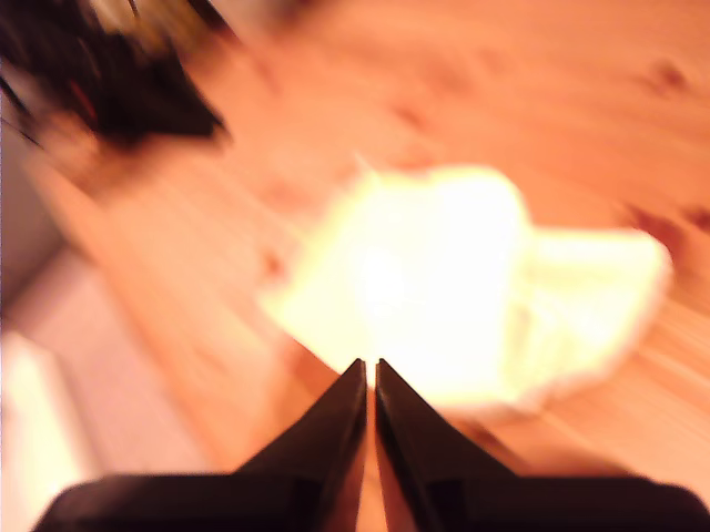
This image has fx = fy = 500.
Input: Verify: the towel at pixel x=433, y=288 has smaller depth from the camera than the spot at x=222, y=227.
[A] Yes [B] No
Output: A
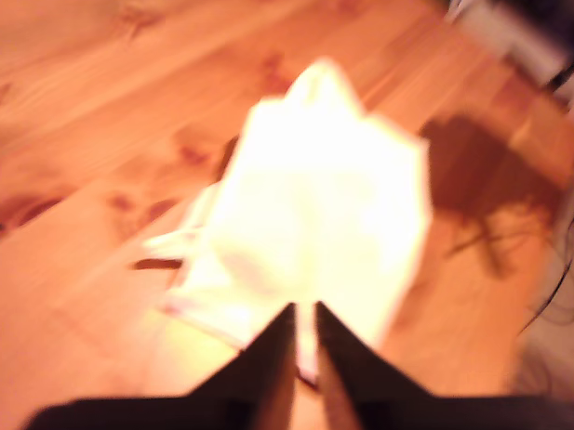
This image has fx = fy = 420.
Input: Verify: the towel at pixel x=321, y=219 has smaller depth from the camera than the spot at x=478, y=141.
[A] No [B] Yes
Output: B
